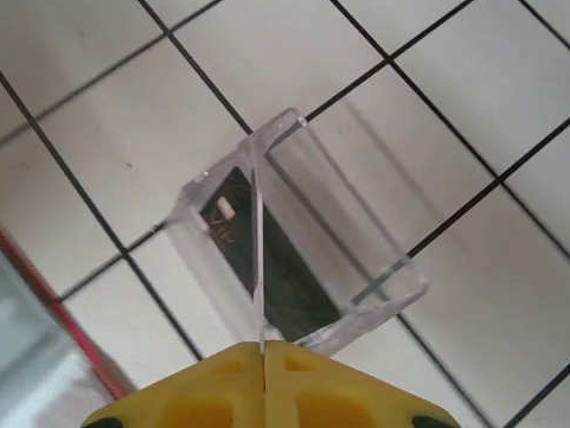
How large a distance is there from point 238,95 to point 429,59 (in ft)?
0.41

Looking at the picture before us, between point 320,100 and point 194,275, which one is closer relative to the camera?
point 194,275

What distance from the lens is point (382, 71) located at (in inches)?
11.59

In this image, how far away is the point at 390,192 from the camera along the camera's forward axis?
27.9cm

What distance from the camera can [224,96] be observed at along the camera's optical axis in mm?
283

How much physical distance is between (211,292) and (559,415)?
0.646 ft

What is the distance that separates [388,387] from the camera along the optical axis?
0.07 metres

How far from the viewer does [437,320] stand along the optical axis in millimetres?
266

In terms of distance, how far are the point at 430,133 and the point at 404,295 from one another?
0.10 meters

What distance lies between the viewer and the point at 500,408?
26.0 centimetres

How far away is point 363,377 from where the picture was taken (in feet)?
0.25

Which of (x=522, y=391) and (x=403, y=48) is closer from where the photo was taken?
(x=522, y=391)

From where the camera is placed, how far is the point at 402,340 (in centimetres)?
26.2

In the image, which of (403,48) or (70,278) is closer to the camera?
(70,278)

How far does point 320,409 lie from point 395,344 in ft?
0.66

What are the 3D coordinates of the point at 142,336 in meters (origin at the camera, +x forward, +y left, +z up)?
(0.251, 0.077, -0.066)

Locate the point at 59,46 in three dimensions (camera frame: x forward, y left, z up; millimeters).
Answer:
(281, 142, 105)
